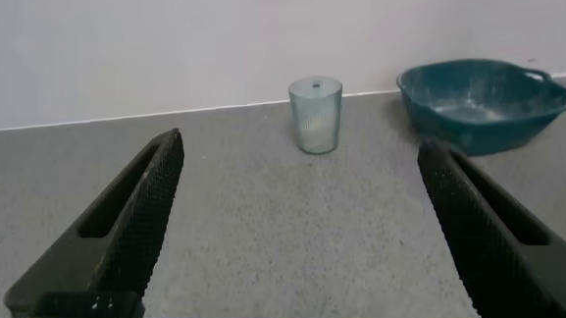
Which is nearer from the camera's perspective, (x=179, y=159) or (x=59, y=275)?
(x=59, y=275)

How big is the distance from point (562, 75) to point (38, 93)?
45.06 inches

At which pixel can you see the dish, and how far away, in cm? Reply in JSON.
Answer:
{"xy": [485, 102], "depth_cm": 57.9}

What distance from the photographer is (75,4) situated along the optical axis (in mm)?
597

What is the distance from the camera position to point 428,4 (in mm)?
598

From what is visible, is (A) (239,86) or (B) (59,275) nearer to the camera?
(B) (59,275)

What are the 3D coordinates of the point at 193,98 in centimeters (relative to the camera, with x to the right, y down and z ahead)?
(-20.2, -13.7, 70.8)

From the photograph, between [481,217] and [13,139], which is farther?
[13,139]

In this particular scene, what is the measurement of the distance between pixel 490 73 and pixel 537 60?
0.187 metres

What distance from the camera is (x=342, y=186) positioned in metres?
0.467

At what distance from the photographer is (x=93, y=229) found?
0.076 meters

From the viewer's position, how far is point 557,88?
474mm

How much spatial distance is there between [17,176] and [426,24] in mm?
835

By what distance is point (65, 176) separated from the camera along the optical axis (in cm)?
56.0

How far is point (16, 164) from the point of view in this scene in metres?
0.610

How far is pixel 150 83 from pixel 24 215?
0.348m

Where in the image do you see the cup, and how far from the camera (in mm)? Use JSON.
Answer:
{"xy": [315, 115], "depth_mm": 487}

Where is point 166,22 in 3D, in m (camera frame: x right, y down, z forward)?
(-0.233, -0.273, 0.617)

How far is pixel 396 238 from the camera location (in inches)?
15.13
